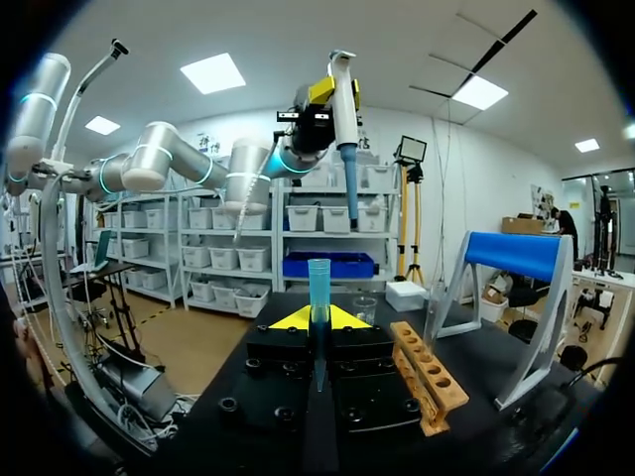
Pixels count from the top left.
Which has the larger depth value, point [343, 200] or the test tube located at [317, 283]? Point [343, 200]
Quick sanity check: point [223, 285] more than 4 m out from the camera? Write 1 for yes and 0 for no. 0
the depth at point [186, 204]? Around 2.3 m
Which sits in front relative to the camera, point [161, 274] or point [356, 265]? Point [356, 265]
